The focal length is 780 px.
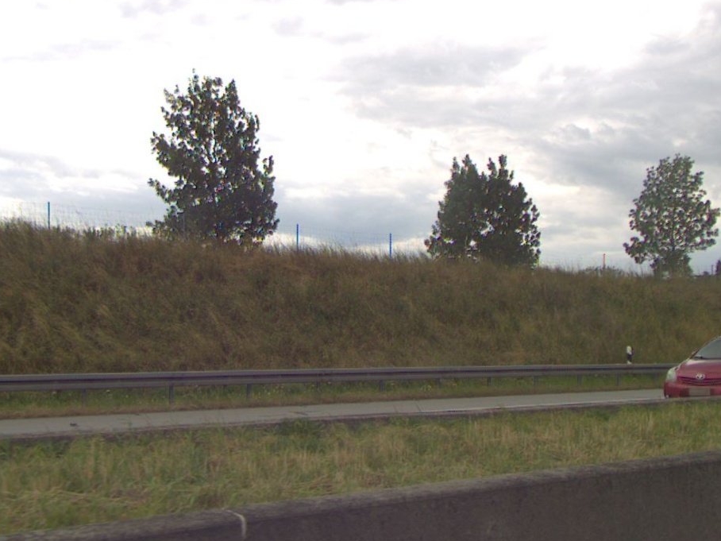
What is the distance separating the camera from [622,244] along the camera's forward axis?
54.2 m

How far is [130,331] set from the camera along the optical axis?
21.3m

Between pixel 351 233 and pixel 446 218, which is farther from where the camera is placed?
pixel 446 218

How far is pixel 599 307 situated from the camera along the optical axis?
117 feet

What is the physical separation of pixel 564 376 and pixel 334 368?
8500 millimetres

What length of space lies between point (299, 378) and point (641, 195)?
124 feet

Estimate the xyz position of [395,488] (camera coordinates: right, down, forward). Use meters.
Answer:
(0.12, 0.76, 2.88)

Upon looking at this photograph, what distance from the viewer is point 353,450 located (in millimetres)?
3975

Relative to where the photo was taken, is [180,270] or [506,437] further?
[180,270]

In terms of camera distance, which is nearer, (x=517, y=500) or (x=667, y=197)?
(x=517, y=500)

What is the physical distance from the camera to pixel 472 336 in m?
29.5

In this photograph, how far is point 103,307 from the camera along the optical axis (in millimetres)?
21000

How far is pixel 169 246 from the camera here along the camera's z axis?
86.6 feet

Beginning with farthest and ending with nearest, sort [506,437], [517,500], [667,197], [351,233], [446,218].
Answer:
[667,197] → [446,218] → [351,233] → [506,437] → [517,500]

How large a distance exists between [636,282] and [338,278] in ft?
64.1

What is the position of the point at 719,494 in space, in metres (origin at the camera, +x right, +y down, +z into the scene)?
(1.73, 1.06, 4.11)

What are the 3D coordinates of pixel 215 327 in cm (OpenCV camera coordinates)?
(-430, 163, 2278)

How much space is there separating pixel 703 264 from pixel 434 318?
26.9 m

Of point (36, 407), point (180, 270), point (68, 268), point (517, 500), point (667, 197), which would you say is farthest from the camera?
point (667, 197)

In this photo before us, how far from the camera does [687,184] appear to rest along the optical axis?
5279 cm

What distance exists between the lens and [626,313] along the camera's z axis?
1446 inches

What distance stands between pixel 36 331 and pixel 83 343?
4.15 ft

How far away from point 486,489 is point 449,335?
26.1 meters
